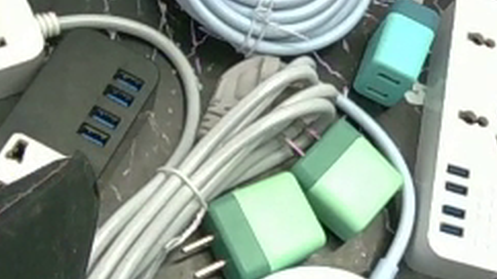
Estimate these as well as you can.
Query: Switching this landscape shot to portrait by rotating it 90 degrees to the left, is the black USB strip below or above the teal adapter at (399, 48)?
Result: below
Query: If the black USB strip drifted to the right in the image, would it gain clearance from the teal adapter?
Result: no
